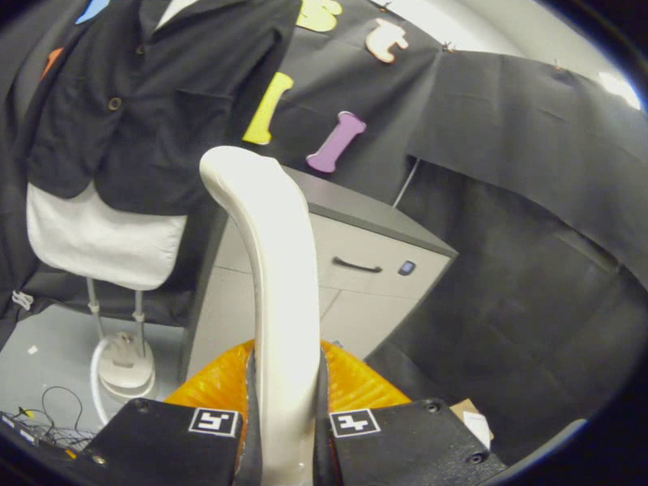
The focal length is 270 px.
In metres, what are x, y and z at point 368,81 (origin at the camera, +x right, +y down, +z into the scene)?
(0.195, -0.722, 0.849)

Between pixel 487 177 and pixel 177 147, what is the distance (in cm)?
91.4

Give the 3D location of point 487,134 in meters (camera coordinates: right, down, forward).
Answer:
(0.615, -0.449, 0.764)

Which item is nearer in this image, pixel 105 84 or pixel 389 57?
pixel 105 84

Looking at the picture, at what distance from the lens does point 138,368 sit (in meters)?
0.582

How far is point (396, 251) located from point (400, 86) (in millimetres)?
907

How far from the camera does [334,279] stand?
490 millimetres

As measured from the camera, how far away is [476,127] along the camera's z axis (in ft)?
2.623

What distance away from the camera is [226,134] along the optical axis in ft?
1.279

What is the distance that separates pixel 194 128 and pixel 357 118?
0.773 metres

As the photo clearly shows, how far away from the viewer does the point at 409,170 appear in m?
1.129

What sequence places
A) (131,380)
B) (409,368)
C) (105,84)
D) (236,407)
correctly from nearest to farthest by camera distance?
(236,407), (105,84), (131,380), (409,368)

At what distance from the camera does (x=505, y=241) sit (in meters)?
0.737

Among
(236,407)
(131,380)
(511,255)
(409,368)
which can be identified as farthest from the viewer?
(409,368)

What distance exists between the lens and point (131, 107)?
0.875 feet

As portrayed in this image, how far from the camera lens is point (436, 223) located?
0.993 meters

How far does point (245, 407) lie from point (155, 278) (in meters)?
0.460

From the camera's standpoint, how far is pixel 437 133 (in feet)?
3.120

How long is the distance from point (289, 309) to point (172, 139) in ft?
1.189

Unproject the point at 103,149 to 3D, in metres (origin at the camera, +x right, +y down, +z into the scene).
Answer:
(-0.330, -0.168, 0.275)

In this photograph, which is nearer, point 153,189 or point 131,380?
point 153,189

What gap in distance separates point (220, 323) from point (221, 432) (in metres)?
0.443
